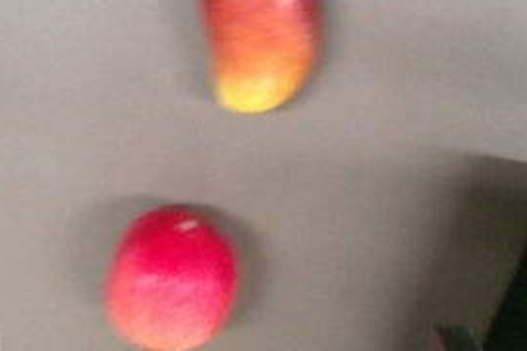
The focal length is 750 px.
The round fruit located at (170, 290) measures 7 centimeters across.
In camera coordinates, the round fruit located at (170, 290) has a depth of 40 centimeters.
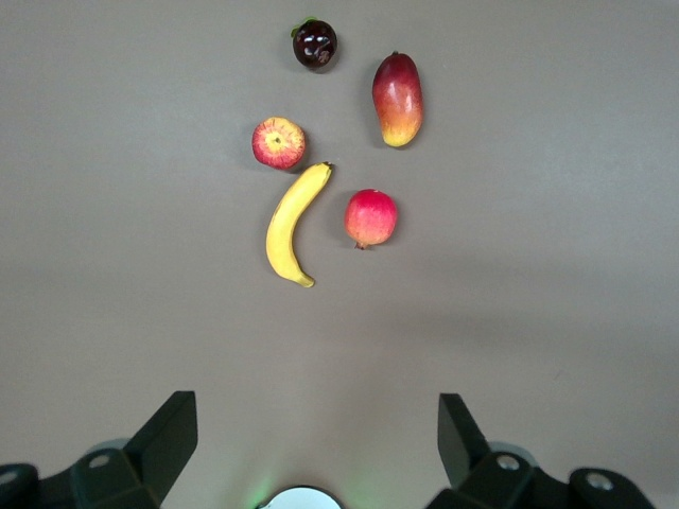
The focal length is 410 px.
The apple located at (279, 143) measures 7 centimeters across.
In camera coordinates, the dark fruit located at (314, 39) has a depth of 55 centimeters.
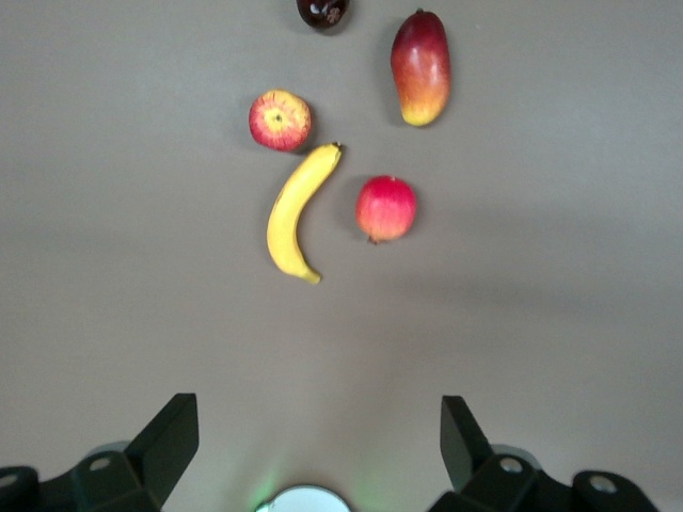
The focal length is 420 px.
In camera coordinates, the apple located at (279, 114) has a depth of 48 centimeters.
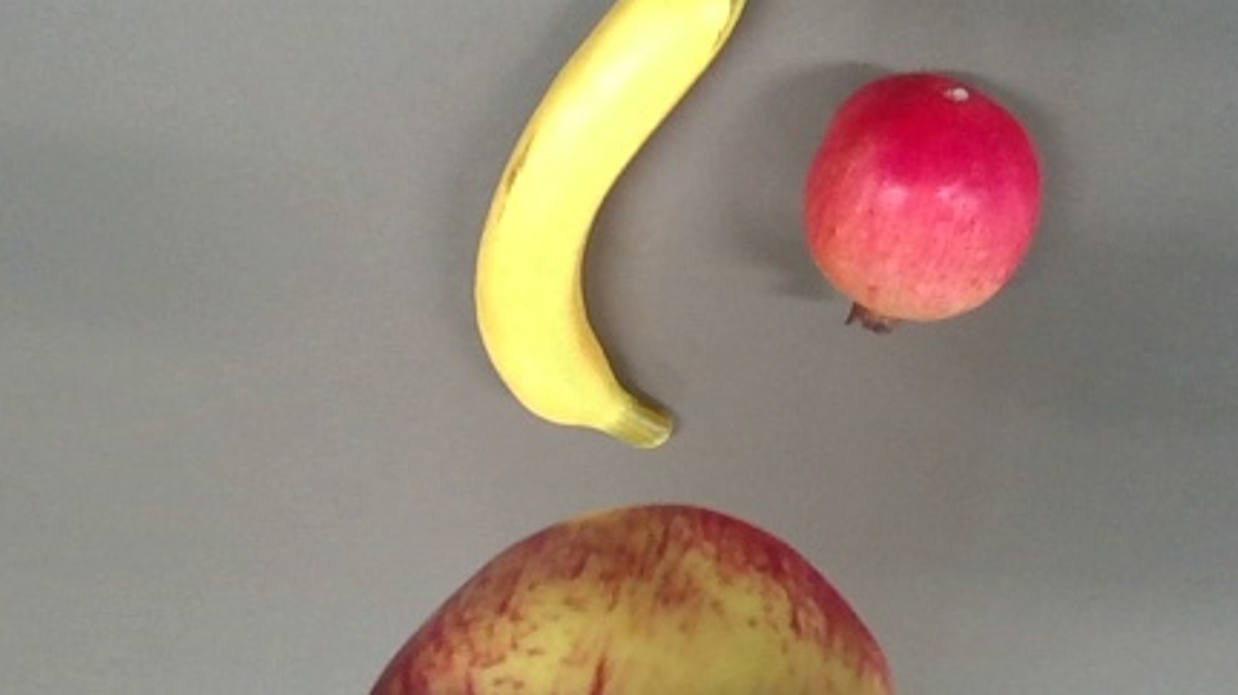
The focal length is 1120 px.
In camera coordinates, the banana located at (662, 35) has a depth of 35 centimeters.
